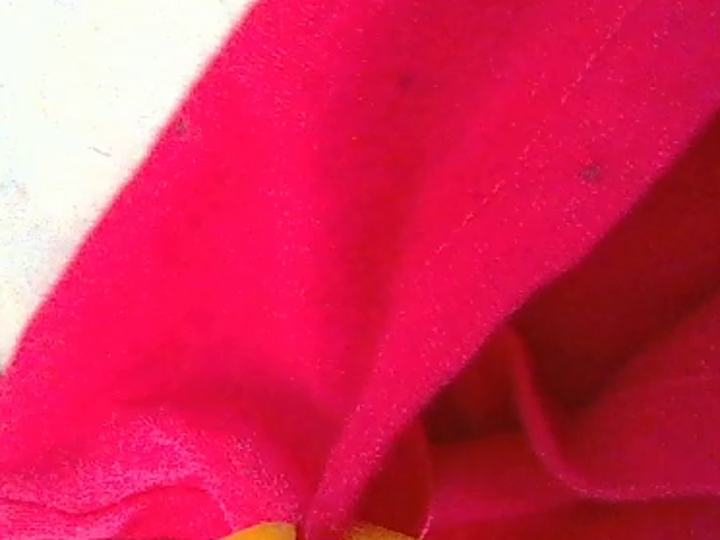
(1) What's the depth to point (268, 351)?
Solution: 12.1 cm.
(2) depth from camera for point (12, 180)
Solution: 13.3 cm.
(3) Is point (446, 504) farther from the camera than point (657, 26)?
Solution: Yes.
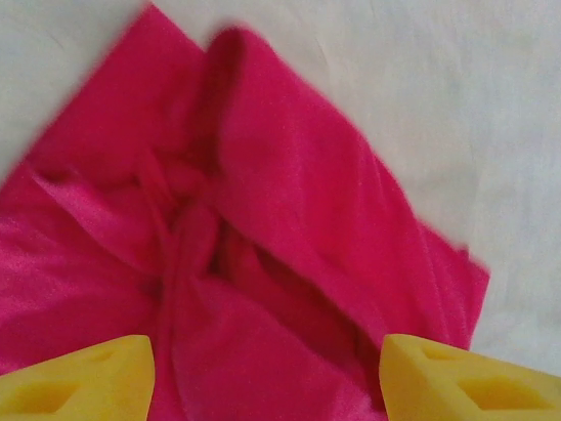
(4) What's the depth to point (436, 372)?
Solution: 7.2 cm.
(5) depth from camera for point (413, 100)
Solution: 29.9 cm.
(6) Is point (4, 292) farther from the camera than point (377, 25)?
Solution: No.
